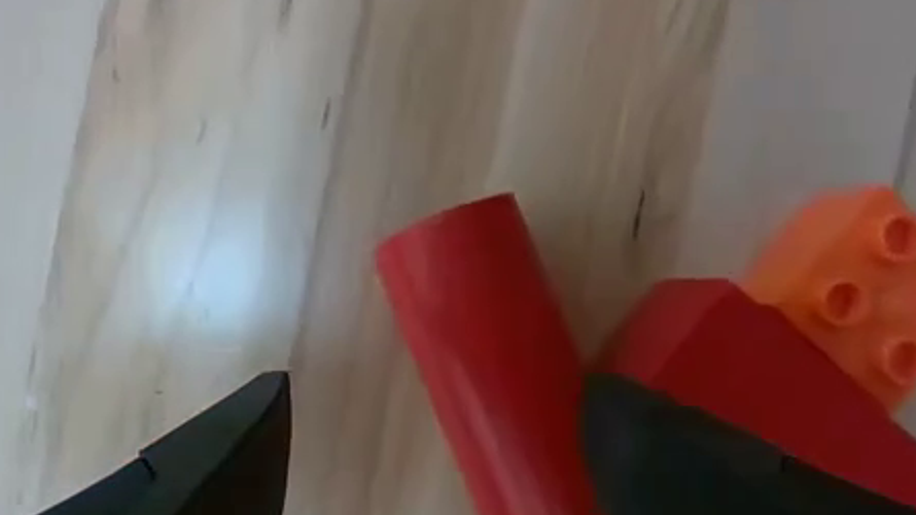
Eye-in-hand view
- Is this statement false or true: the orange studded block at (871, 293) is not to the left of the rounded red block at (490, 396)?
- True
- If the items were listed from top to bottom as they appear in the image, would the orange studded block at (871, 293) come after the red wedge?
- No
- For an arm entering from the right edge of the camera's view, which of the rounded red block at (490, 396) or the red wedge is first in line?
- The red wedge
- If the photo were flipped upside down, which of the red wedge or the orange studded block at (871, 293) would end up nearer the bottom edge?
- The orange studded block
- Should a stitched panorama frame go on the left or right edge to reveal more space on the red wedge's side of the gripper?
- Right
